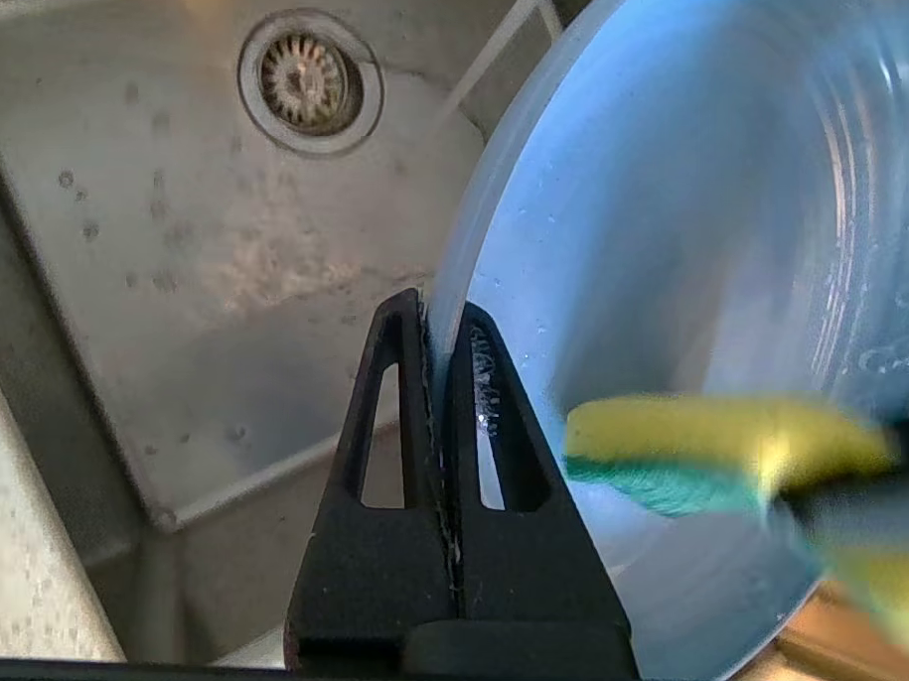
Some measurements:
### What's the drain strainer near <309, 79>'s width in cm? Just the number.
11.8

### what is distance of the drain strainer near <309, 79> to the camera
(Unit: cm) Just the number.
51.1

